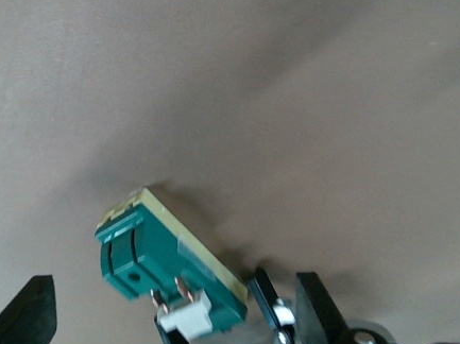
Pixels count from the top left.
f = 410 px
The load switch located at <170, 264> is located 11 centimeters from the end effector's fingertips.
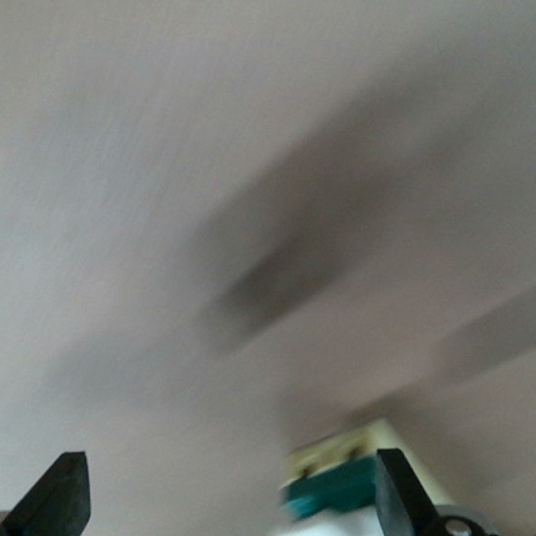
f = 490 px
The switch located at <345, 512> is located 5 centimeters from the end effector's fingertips.
